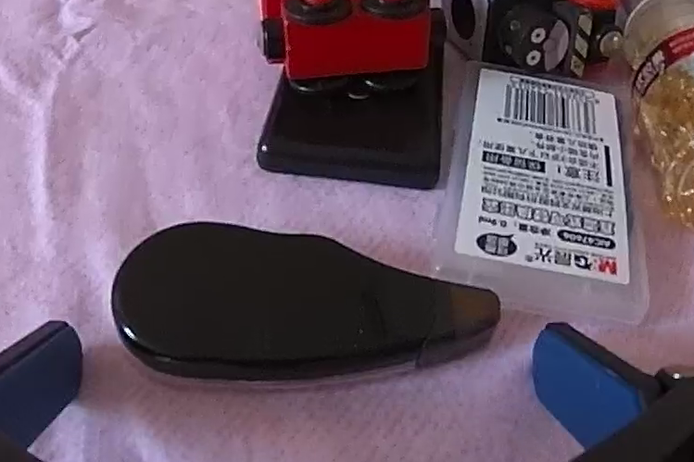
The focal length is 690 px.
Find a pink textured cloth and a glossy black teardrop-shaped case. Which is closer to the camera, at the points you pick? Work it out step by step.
Pink textured cloth: pixel (20, 137), depth: about 20.5 cm
Glossy black teardrop-shaped case: pixel (280, 299), depth: about 14.8 cm
Comparison: 14.8 < 20.5
Answer: glossy black teardrop-shaped case
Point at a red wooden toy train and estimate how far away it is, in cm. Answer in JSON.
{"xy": [345, 17], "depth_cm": 18.5}
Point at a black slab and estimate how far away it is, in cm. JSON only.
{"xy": [354, 142], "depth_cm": 19.1}
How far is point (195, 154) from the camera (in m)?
0.199
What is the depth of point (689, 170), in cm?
16.6
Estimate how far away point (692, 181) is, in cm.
16.7
